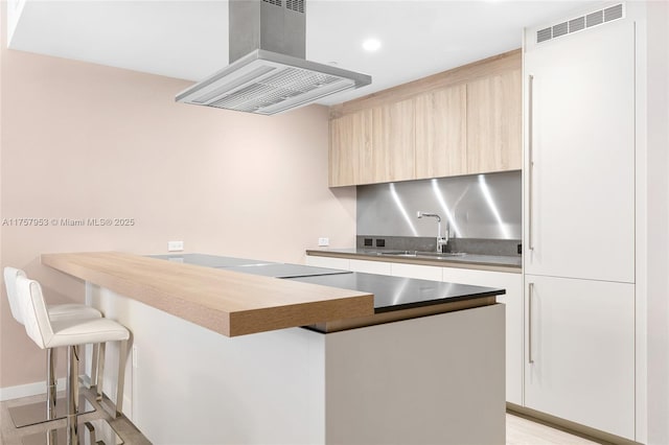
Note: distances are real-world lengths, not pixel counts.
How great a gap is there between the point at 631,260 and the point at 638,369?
0.57m

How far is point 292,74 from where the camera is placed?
2295mm

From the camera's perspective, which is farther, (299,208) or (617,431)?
(299,208)

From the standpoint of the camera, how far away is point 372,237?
17.2ft

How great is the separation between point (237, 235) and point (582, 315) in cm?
293

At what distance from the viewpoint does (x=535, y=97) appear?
313cm

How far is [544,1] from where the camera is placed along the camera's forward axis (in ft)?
9.12

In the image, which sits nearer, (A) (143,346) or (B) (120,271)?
(B) (120,271)

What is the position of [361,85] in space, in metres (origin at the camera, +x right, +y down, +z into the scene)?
(0.13, -0.67, 2.41)

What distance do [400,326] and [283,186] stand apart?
3458mm

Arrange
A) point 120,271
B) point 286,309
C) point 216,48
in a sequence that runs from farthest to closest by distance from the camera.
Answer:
point 216,48, point 120,271, point 286,309

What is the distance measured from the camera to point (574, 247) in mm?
2895

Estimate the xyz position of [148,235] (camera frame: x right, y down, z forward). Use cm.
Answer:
(-153, 11, 407)

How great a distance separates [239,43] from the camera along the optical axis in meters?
2.54

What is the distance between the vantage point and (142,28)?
3.14m

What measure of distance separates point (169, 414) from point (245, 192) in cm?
251

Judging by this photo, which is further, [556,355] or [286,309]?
[556,355]

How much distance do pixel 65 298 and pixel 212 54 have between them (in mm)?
2149

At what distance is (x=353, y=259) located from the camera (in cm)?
438

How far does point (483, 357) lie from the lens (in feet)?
5.97

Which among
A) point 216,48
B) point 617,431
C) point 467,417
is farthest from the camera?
point 216,48

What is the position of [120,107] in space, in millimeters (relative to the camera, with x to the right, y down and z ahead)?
(-1712, -925, 3943)

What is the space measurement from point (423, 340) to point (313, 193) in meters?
3.56
